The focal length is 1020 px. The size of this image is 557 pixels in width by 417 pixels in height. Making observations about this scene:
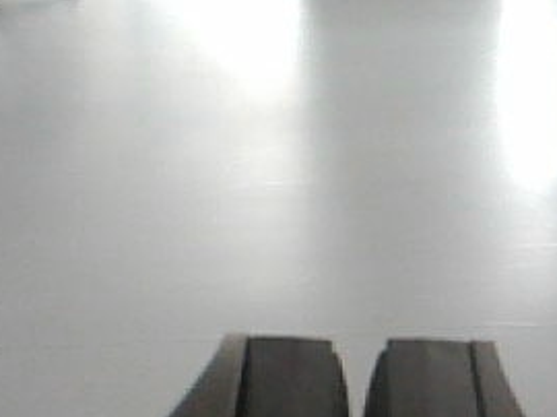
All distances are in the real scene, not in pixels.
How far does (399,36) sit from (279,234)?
1.359 meters

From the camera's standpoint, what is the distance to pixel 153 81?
296.1 cm

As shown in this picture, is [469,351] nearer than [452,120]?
Yes

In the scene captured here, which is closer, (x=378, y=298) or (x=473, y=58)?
(x=378, y=298)

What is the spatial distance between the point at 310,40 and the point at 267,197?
1.124 m

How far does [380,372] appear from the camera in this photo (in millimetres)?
114

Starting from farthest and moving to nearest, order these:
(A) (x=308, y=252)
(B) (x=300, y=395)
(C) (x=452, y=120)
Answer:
(C) (x=452, y=120) > (A) (x=308, y=252) > (B) (x=300, y=395)

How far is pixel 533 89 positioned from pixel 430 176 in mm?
623

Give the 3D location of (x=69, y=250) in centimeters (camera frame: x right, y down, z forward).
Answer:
(-42.0, 8.5, 207.4)

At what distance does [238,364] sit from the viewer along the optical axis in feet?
0.353

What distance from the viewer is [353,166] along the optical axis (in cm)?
238.4

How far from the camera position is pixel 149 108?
2773mm

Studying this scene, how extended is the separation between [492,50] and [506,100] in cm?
42.5

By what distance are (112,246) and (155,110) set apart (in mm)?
752

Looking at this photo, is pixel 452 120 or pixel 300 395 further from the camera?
pixel 452 120

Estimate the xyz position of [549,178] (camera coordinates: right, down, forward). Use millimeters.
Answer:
(614, -68, 2281)

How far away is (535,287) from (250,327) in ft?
1.752

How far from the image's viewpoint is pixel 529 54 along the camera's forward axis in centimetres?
303.4

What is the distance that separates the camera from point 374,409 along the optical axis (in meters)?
0.104

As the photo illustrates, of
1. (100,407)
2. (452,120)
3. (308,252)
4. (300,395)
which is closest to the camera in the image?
(300,395)

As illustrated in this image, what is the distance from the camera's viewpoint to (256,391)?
0.343 feet

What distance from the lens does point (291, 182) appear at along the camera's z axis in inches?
91.18

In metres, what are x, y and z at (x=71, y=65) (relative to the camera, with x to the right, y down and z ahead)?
(-0.630, -0.438, 3.129)
